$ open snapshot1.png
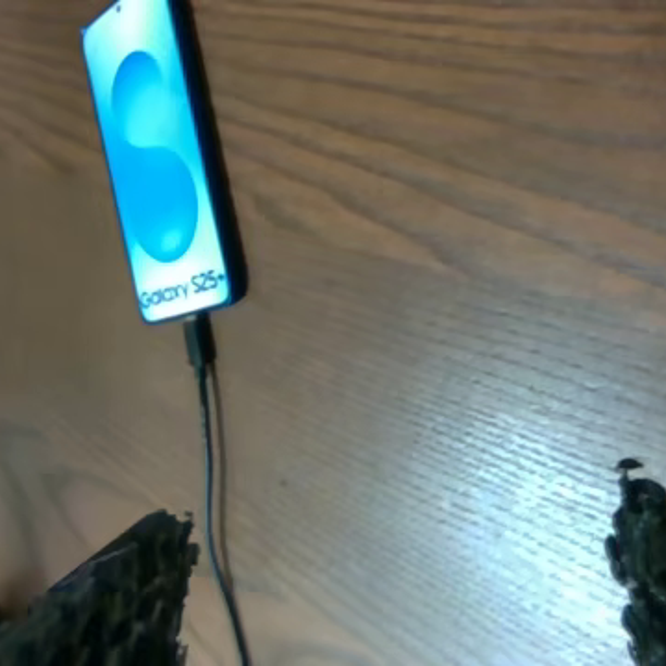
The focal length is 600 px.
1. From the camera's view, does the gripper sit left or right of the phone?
Right
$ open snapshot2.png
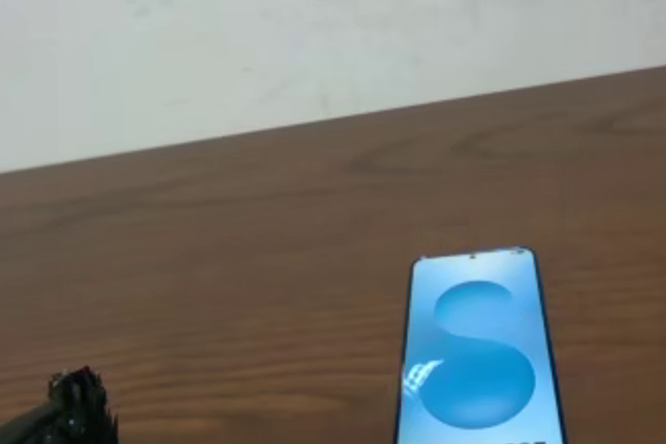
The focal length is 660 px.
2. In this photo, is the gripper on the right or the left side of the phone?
Left
